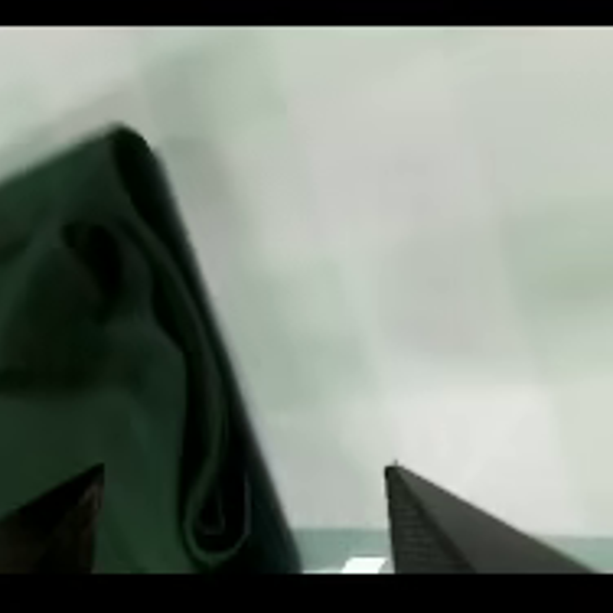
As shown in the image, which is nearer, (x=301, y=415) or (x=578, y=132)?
(x=578, y=132)

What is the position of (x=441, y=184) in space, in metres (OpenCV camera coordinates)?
(0.032, -0.029, 0.183)

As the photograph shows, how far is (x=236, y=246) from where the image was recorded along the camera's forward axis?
0.219 m

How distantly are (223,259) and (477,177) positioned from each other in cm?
8.0

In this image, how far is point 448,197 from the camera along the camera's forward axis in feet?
0.600

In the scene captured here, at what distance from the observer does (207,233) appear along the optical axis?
22.2 centimetres

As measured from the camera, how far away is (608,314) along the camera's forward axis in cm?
17.6

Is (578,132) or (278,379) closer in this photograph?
(578,132)

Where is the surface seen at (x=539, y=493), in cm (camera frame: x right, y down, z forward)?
(6.1, 4.9, 20.0)

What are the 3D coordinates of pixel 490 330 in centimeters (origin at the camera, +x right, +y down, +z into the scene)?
(4.5, 0.6, 19.0)

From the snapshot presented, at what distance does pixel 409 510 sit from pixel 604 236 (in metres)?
0.075

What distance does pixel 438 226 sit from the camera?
18.7 centimetres

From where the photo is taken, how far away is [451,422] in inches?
8.07

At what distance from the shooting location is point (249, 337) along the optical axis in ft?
0.751

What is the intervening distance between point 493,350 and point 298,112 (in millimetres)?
78

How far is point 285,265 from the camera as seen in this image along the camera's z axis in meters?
0.213

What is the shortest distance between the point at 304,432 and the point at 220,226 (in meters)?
0.068

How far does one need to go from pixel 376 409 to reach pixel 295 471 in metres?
0.041

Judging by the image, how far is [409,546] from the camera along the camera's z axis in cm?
17.8

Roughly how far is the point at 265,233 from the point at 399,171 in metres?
0.044
